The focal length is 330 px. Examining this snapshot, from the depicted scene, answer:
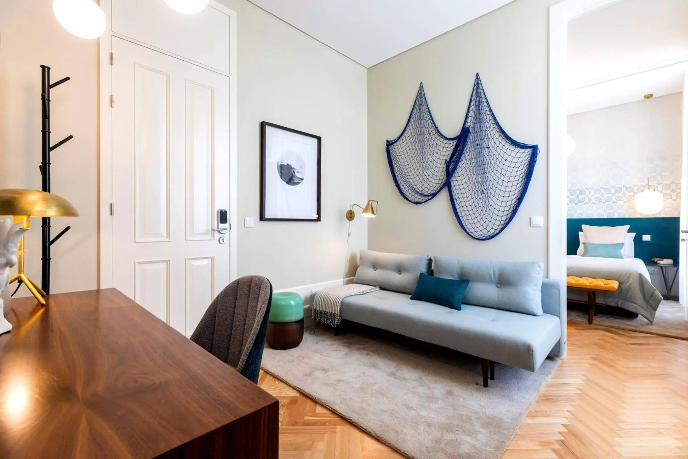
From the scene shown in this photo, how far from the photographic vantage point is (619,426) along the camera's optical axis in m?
1.76

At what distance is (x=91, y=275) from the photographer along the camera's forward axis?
2.14m

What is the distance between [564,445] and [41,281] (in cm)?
299

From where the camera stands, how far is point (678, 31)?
336cm

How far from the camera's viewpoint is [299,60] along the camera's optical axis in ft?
11.0

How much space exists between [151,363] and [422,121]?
342 cm

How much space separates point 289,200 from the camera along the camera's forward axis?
3.26 metres

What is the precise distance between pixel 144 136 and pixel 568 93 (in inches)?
215

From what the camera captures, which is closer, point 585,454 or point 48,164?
point 585,454

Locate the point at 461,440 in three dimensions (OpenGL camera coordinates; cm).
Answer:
(59, -106, -165)

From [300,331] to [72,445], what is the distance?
8.18 feet

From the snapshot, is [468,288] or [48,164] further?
[468,288]

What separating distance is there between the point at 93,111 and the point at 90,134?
16cm

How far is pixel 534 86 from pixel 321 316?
2801mm

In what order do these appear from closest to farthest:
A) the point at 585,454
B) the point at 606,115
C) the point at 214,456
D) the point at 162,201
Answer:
the point at 214,456 < the point at 585,454 < the point at 162,201 < the point at 606,115

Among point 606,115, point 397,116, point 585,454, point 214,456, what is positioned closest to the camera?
point 214,456

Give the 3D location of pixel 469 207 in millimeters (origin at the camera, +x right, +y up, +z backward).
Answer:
(1226, 212, -3223)

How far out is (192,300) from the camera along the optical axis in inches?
103

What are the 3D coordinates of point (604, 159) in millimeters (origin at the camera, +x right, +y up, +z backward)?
(4080, 1092, -5145)

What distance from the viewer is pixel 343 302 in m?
3.08

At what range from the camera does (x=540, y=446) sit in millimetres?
1607

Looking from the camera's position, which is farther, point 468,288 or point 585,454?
point 468,288

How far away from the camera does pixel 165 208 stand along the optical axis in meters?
2.45
